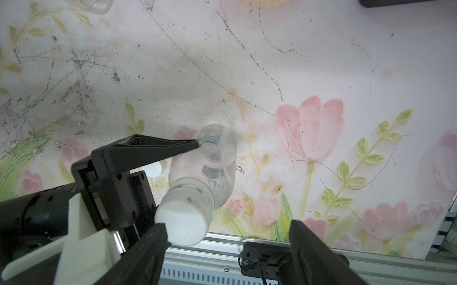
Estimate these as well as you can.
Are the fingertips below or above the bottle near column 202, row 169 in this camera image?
below
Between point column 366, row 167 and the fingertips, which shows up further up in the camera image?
point column 366, row 167
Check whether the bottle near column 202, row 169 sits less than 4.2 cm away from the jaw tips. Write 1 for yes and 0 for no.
0
